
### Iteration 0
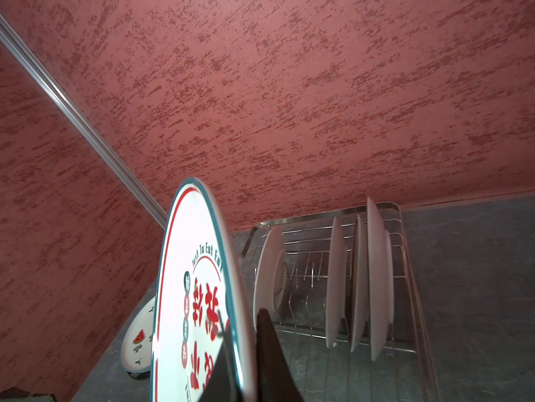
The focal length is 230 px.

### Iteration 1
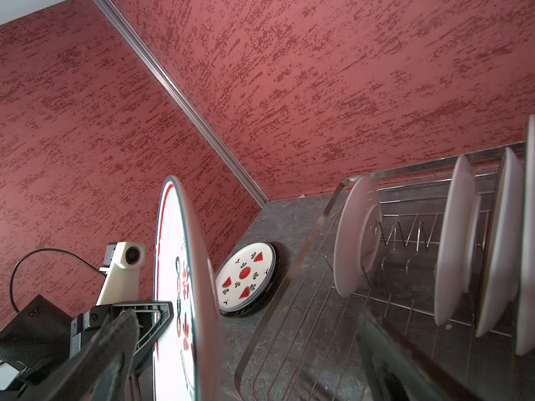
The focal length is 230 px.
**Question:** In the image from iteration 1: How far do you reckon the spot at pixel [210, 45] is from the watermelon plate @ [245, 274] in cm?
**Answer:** That's roughly 60.0 centimetres.

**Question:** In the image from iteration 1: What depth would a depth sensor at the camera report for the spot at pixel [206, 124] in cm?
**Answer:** About 86.6 centimetres from the camera.


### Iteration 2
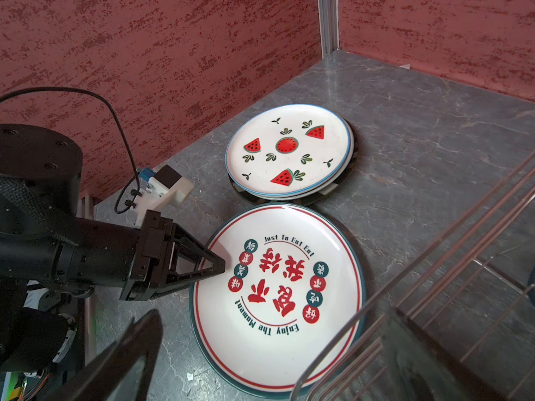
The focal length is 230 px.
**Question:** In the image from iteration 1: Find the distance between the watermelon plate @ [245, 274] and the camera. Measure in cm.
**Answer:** Around 63.0 centimetres.


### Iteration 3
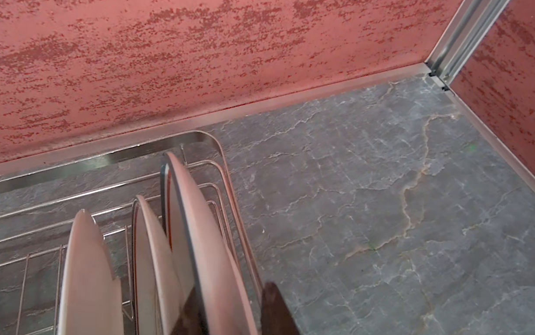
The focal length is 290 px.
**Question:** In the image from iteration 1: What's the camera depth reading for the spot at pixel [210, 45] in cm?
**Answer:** The spot at pixel [210, 45] sits about 59.4 centimetres away.

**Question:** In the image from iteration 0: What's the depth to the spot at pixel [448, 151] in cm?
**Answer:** 45.5 centimetres or so.

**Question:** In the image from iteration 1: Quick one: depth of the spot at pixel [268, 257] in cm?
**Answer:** Somewhere near 61.8 centimetres.

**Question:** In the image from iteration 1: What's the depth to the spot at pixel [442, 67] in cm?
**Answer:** I'd estimate 38.9 centimetres.

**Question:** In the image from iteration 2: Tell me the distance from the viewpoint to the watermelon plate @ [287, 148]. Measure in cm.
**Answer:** Close to 38.6 centimetres.

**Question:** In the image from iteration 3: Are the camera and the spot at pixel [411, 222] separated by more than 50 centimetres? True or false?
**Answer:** False

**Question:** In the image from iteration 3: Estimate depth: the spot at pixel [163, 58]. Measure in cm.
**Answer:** It's roughly 29.9 centimetres from the lens.

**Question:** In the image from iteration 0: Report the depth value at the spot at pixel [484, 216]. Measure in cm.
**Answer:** The spot at pixel [484, 216] sits about 44.5 centimetres away.

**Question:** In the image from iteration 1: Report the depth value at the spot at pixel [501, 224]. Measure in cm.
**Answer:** Close to 19.4 centimetres.

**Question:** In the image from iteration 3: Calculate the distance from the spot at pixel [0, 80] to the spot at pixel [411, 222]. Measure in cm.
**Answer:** Around 43.4 centimetres.

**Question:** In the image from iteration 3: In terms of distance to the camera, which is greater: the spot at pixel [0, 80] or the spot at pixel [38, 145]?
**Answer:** The spot at pixel [38, 145] is further.

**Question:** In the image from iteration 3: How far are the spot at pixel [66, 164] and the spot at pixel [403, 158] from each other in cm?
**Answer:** roughly 39.8 centimetres

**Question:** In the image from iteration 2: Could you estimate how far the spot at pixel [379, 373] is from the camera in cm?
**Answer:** It's roughly 21.4 centimetres from the lens.

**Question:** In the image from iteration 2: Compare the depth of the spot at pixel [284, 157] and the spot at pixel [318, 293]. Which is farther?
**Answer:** the spot at pixel [284, 157]

